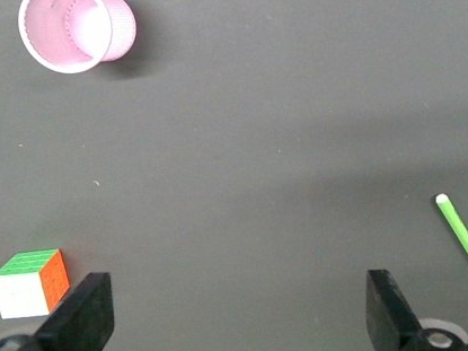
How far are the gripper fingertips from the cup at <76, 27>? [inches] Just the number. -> 17
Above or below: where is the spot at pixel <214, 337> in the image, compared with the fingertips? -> below
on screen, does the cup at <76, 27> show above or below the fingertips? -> above
